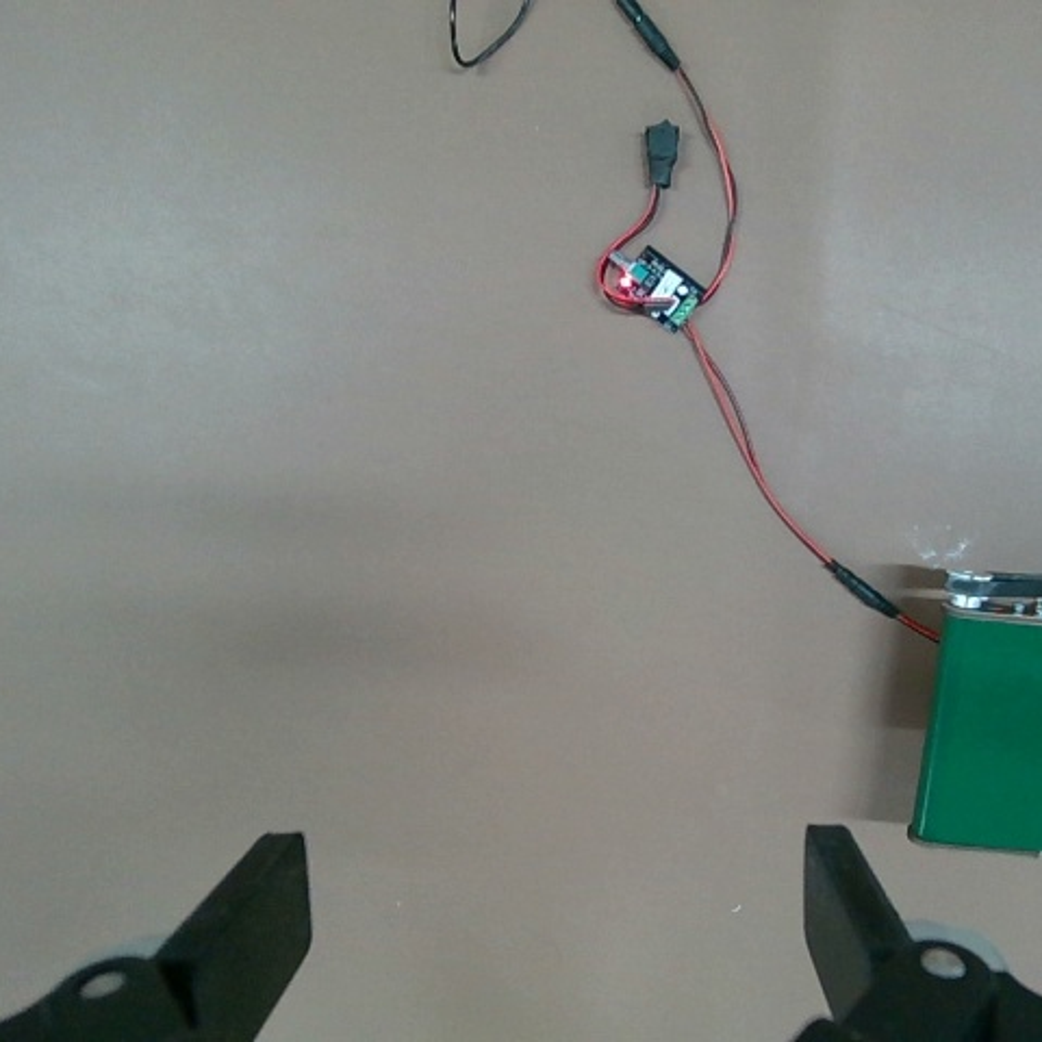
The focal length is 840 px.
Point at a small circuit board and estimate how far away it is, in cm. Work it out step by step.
Pixel: (654, 276)
Endpoints: (632, 265), (691, 314)
Size in the image = √((691 − 632)² + (314 − 265)²) = 77 px
True size ≈ 4.9 cm
Depth = focal length × true size / size in the image = 840 × 4.9 / 77 = 53.5 cm
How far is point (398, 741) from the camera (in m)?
0.607
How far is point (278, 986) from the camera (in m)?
0.135
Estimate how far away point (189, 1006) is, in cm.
11.0
